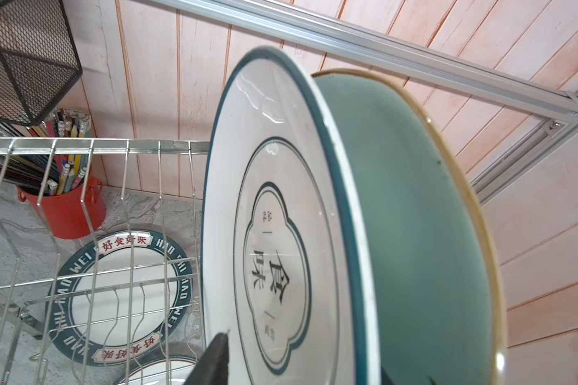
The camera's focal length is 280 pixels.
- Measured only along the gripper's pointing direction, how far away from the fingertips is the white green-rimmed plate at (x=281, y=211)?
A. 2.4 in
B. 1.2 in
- A.
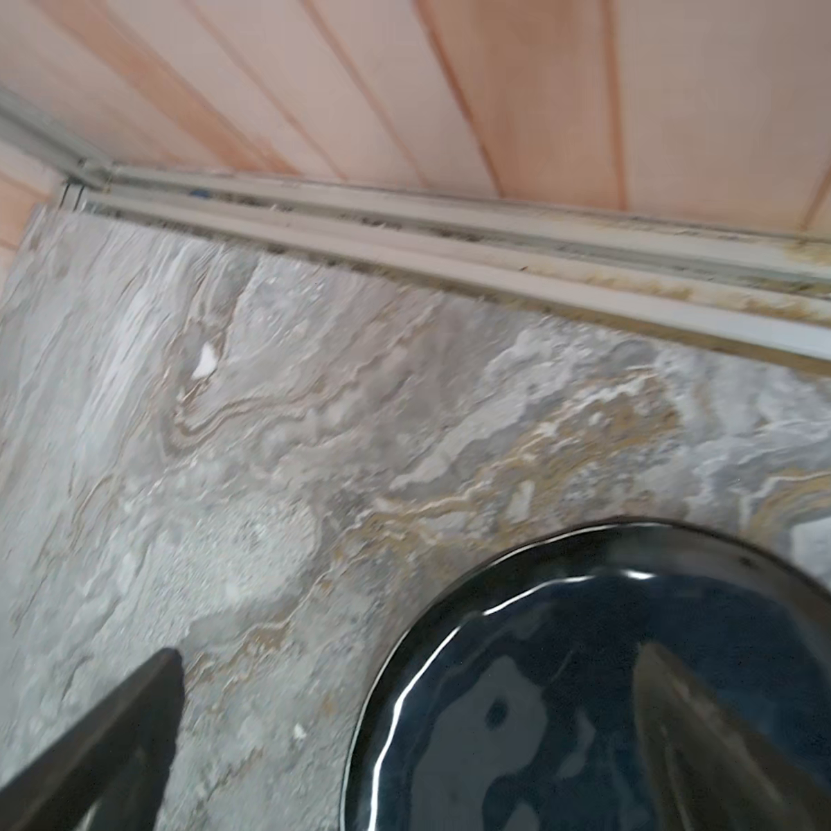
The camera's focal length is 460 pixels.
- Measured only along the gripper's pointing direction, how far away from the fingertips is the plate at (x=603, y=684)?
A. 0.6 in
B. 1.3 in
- B.
